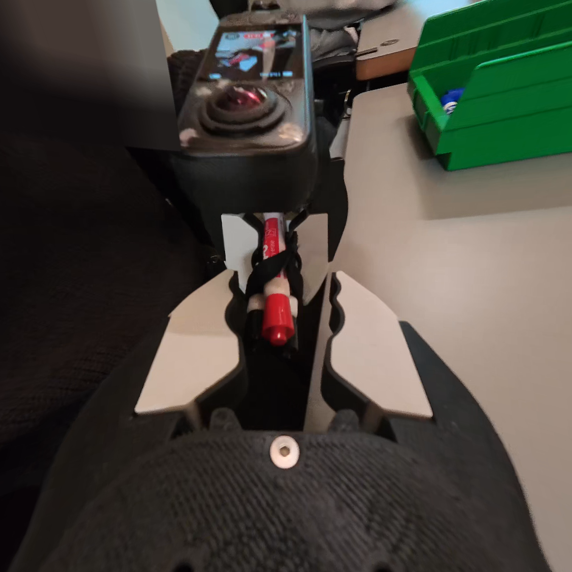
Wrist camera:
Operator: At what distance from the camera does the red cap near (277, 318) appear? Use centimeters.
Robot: about 13.0 cm
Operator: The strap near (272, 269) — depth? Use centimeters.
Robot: about 14.8 cm
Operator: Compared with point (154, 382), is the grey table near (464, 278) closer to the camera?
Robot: no
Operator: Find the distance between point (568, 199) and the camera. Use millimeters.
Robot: about 222 mm
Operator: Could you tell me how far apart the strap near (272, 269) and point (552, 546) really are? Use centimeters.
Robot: about 19.3 cm
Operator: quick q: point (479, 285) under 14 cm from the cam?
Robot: no
